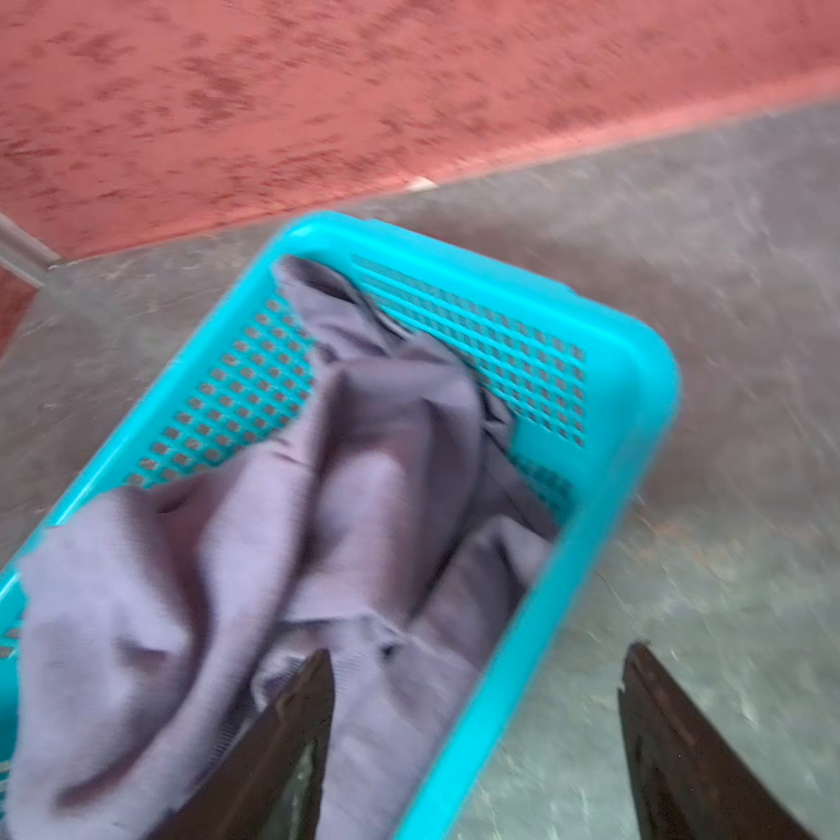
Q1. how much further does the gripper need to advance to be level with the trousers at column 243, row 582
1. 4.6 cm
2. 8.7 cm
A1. 2

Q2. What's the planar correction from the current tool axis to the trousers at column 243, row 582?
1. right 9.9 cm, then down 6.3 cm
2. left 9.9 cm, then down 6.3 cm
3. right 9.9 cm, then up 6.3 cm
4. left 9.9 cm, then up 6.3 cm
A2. 2

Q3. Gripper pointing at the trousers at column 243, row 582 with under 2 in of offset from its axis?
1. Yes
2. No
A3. 2

